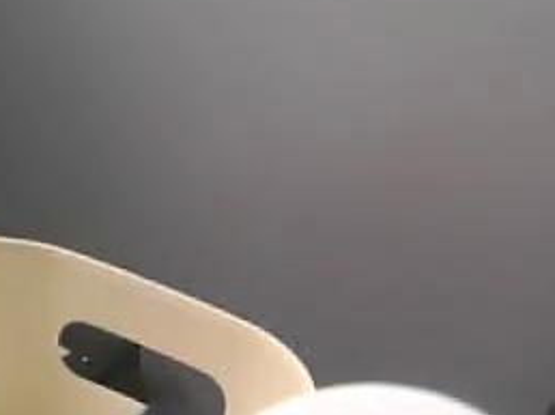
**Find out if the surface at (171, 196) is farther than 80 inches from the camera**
no

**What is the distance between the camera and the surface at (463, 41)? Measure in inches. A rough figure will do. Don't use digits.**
twenty-eight inches

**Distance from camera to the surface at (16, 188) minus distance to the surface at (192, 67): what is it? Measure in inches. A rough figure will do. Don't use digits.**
seven inches

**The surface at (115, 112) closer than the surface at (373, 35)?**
no

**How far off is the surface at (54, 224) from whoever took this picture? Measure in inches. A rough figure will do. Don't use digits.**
forty-one inches

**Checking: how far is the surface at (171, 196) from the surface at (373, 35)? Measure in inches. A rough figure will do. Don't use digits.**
ten inches

